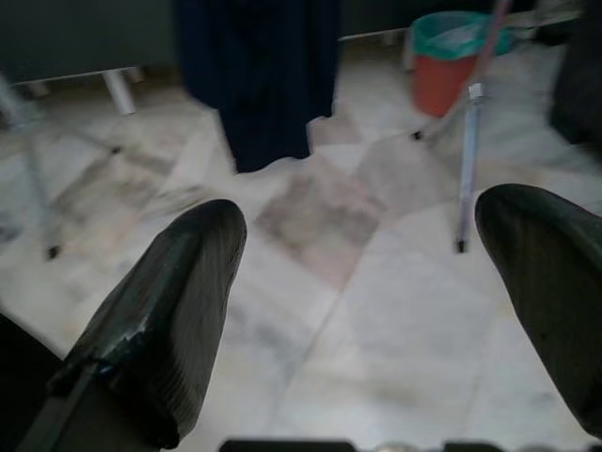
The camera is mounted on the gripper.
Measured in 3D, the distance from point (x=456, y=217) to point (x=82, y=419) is 1039 mm.
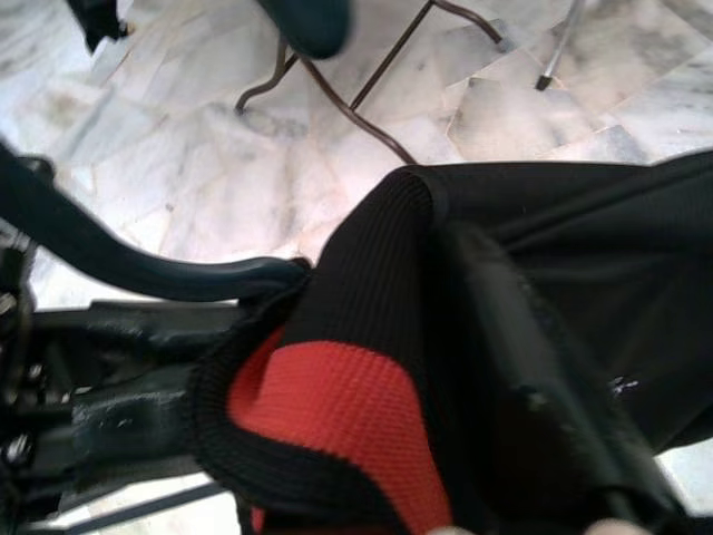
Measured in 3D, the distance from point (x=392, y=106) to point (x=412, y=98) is 53 mm.
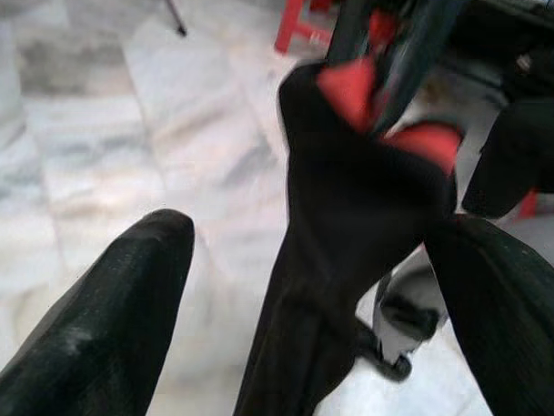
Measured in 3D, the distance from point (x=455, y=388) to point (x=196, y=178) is 804 mm.
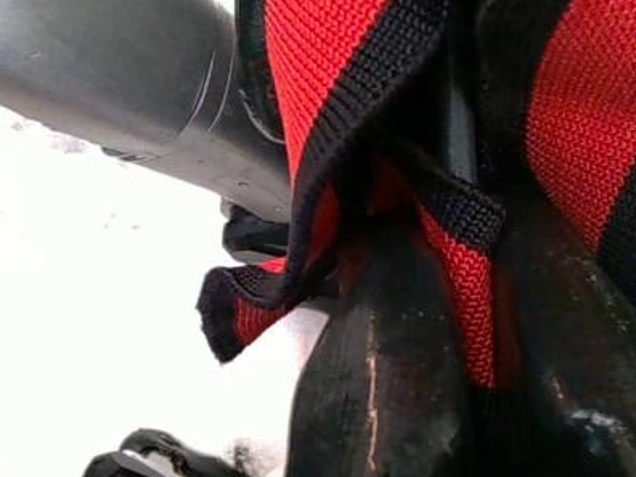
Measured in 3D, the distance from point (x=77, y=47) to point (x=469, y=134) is 205 mm.
